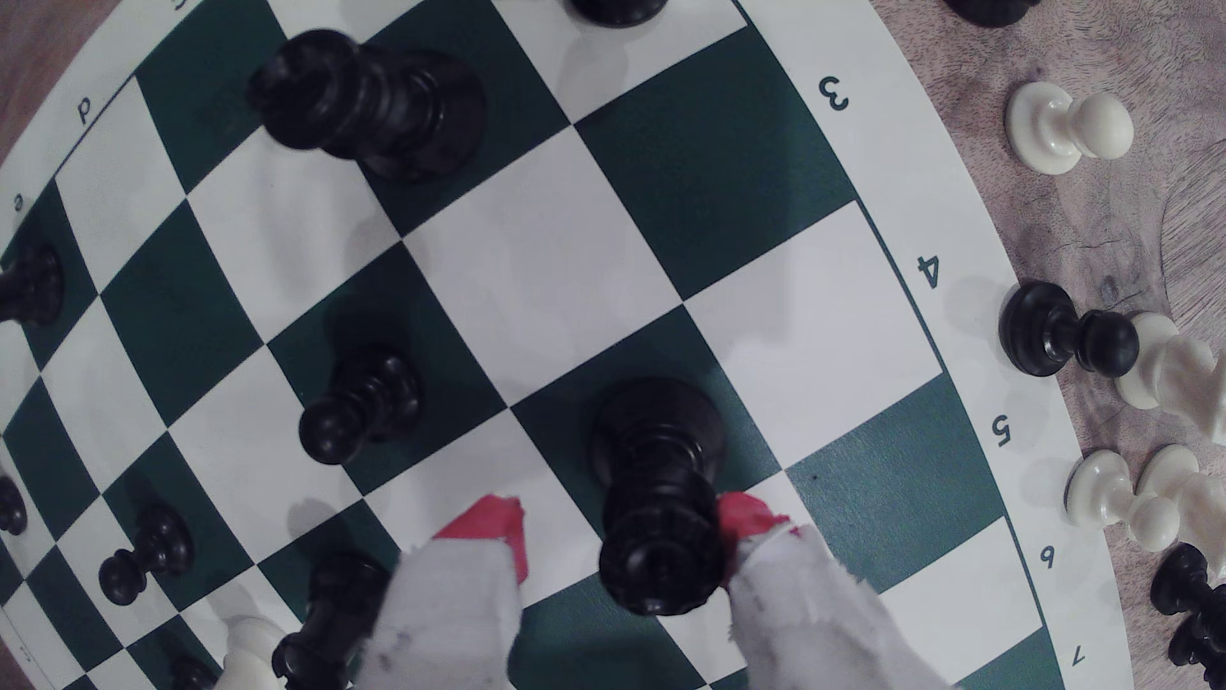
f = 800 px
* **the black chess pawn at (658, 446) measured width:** 1.6 centimeters.
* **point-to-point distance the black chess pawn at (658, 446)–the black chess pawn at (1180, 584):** 14.6 centimeters.
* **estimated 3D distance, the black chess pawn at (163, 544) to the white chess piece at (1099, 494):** 21.0 centimeters.
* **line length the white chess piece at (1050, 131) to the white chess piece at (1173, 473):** 8.6 centimeters.
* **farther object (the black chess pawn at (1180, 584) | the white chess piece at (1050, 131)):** The black chess pawn.
